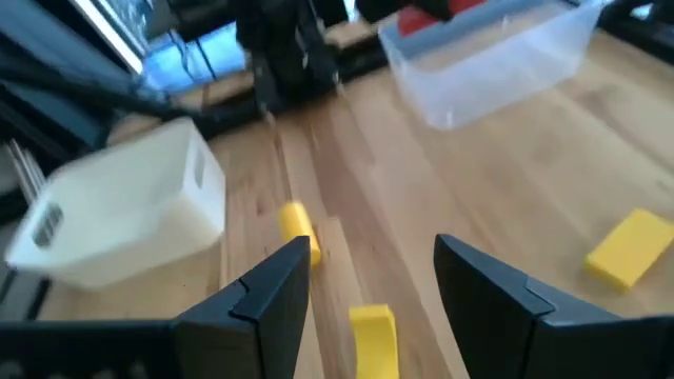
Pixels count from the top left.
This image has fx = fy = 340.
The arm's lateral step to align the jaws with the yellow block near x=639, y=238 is 19.7 centimeters to the right.
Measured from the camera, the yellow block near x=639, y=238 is 23.7 centimeters away.
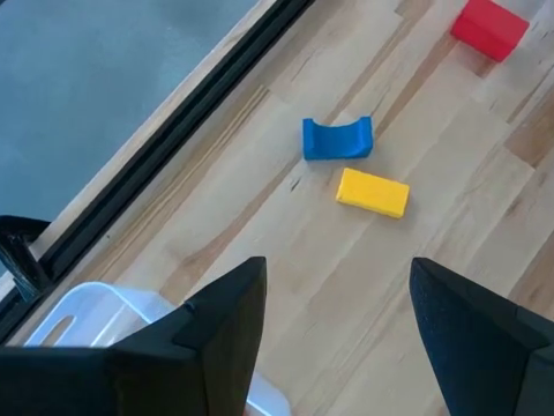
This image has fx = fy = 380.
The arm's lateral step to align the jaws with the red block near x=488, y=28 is 15.4 centimeters to the right.
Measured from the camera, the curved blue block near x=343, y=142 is 34.6 centimeters away.
